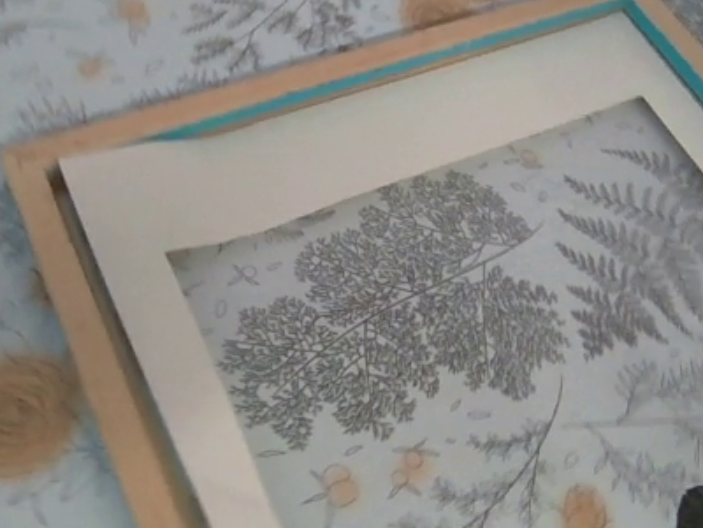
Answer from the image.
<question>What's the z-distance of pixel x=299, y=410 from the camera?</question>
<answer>The camera is 11.3 in from pixel x=299, y=410.</answer>
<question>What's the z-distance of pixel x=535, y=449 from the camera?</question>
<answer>The camera is 11.8 in from pixel x=535, y=449.</answer>
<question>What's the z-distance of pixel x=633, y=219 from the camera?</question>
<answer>The camera is 14.2 in from pixel x=633, y=219.</answer>
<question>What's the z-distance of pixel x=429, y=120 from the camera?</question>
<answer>The camera is 14.0 in from pixel x=429, y=120.</answer>
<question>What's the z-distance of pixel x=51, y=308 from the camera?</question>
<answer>The camera is 11.3 in from pixel x=51, y=308.</answer>
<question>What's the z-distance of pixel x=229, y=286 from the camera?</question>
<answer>The camera is 12.0 in from pixel x=229, y=286.</answer>
